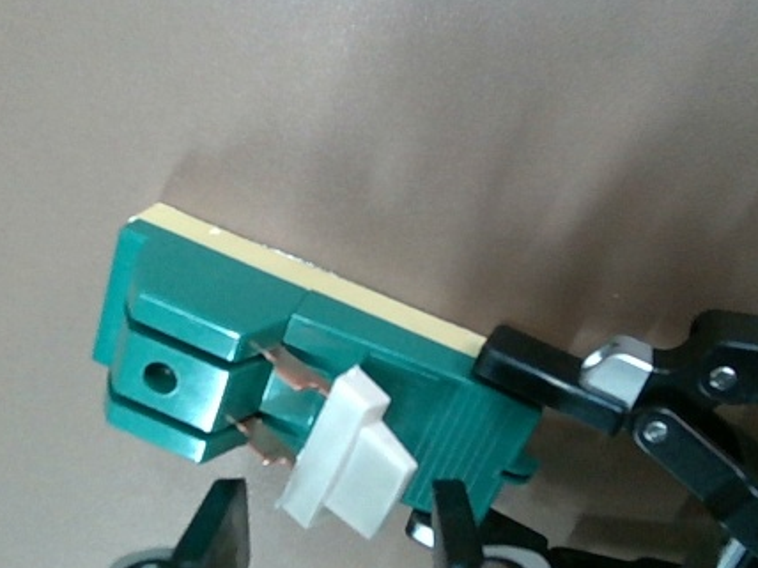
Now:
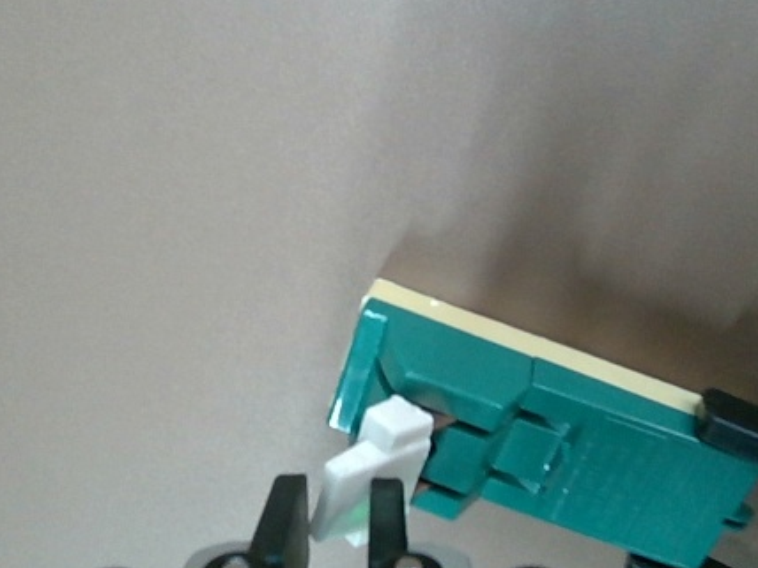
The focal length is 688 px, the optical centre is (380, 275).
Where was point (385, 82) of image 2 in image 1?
out of view
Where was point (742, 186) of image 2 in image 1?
[530, 105]
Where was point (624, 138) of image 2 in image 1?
[405, 48]
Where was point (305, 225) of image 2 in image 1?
[71, 142]
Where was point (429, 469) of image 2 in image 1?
[167, 403]
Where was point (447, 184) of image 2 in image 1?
[221, 97]
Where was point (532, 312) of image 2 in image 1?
[318, 245]
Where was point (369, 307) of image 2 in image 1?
[132, 227]
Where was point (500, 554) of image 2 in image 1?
hidden
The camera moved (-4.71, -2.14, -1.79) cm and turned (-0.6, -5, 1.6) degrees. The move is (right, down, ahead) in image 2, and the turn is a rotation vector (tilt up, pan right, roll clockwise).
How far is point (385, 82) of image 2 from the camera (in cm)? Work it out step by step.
Match in image 1: out of view, so can't triangulate
Estimated depth: about 19.5 cm
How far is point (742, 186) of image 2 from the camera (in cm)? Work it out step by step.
Match in image 1: (530, 105)
Lens distortion: small
Without the rotation = (530, 105) rotated by (0.6, 5, -1.6) degrees = (590, 88)
Parallax in x = 590 - 742 = -152 px
Pixels from centre = 590 - 380 = 210 px
Depth = (focal length * move right - pixels from centre * move ahead) / parallax = (688 * (-4.71) - 210 * (-1.79)) / (-152) = (-3240.48 - (-375.9)) / (-152) = -2864.58 / (-152) = 18.8 cm
